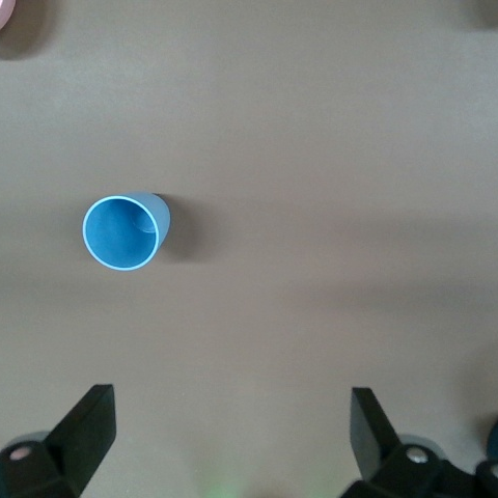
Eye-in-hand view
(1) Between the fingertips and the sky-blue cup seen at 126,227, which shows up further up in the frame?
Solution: The sky-blue cup seen at 126,227
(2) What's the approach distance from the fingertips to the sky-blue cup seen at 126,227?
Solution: 13 in
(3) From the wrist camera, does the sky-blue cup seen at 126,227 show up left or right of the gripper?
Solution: Left
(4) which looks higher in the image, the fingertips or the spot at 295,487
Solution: The fingertips
